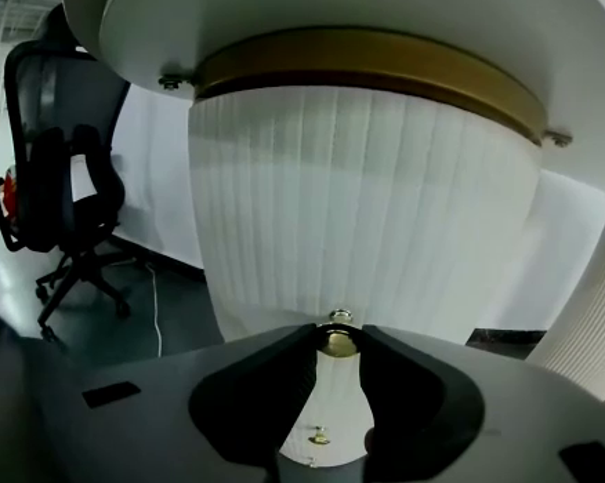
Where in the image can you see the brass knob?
(340,341)

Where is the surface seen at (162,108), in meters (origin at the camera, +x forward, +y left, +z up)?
(0.694, 0.590, 0.512)

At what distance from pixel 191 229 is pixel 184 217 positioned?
0.061 meters

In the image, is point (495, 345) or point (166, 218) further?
point (166, 218)

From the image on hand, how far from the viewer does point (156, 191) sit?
883mm

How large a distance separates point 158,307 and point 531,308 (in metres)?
1.583

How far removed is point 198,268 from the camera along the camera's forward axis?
0.992m

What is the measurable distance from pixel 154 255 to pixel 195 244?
0.432 metres

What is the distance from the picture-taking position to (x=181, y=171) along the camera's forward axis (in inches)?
30.53

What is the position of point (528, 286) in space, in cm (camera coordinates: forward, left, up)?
(48.8, -80.2, -19.0)

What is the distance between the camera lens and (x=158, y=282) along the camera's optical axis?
1.000m

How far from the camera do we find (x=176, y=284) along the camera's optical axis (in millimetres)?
989

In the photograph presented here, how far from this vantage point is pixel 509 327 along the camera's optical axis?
1.912ft

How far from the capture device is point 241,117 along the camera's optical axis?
0.317 ft

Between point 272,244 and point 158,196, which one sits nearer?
point 272,244

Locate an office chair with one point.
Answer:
(65, 162)

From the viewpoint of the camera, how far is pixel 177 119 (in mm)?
686

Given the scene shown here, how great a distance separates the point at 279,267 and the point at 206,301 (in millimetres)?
932

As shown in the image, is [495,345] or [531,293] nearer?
[531,293]
